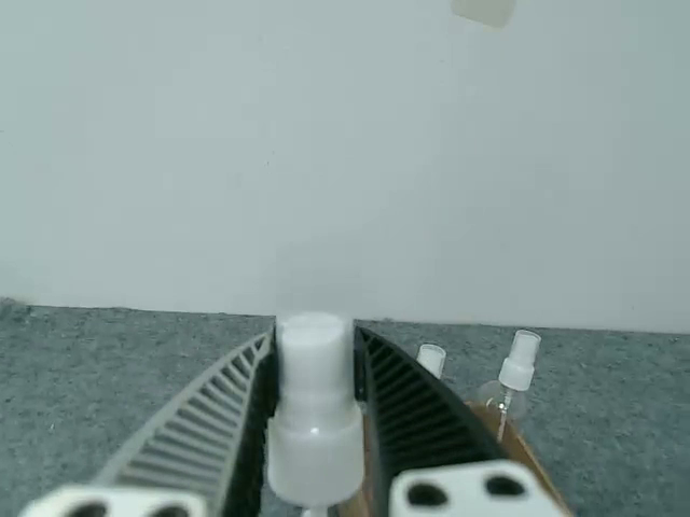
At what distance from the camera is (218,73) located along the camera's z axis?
16.87 inches

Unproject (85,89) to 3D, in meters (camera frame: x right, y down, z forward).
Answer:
(-0.224, -0.150, 0.424)

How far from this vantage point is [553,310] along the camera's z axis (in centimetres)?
60.3

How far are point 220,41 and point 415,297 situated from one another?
335 millimetres

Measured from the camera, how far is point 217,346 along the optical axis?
1.521 feet

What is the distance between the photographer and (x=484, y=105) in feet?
1.519

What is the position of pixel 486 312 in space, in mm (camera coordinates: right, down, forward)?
(175, 61, 593)

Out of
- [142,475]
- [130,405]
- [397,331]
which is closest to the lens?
[142,475]

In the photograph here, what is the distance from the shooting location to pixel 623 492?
399 millimetres

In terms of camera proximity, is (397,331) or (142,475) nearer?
(142,475)

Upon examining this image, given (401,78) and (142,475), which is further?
(401,78)

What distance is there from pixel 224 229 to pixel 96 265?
136 millimetres

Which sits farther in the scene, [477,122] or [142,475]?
[477,122]

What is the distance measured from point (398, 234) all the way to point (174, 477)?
1.505 feet

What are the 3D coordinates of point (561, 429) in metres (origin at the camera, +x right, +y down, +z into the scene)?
(0.199, 0.152, 0.445)

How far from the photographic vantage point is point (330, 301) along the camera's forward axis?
22.07 inches

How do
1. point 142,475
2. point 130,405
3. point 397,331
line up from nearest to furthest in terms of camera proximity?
point 142,475, point 130,405, point 397,331

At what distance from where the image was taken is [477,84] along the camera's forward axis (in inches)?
17.85

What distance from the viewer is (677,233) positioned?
0.557 meters

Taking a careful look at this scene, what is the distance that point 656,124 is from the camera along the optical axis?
1.589 ft

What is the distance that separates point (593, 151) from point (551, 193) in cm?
5.6

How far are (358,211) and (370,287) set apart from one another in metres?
0.097

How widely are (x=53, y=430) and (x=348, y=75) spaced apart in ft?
1.239
